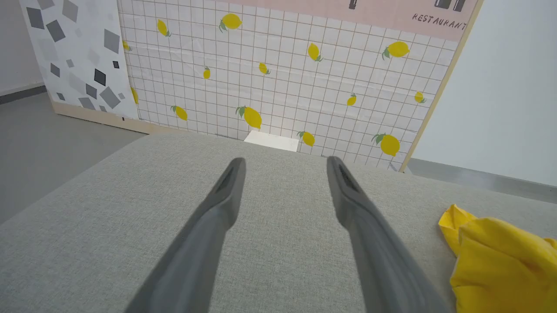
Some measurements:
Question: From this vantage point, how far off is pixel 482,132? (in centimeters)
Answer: 97.7

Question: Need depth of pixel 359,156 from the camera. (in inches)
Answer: 37.2

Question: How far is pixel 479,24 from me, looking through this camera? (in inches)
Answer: 30.9

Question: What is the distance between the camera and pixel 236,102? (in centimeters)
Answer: 92.2

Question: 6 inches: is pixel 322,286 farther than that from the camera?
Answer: yes

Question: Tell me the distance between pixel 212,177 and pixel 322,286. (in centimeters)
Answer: 20.2

